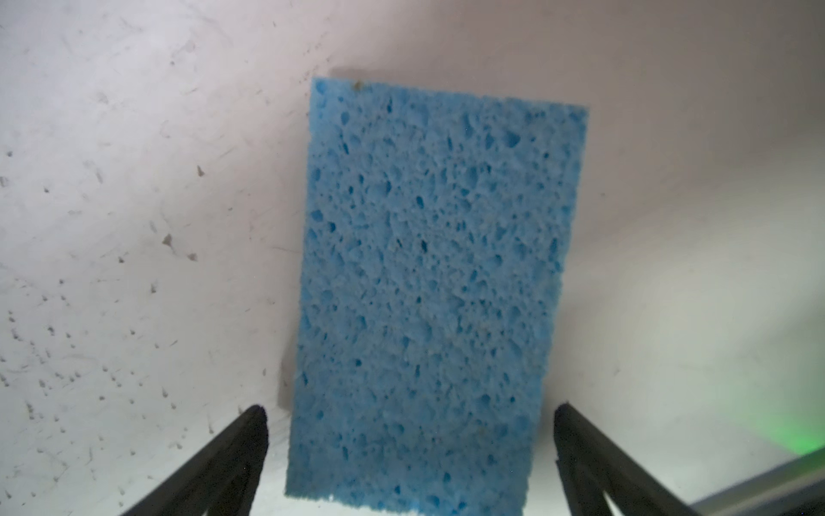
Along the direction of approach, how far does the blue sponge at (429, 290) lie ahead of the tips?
The blue sponge at (429, 290) is 0.007 meters ahead.

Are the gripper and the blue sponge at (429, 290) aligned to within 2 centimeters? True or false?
False.

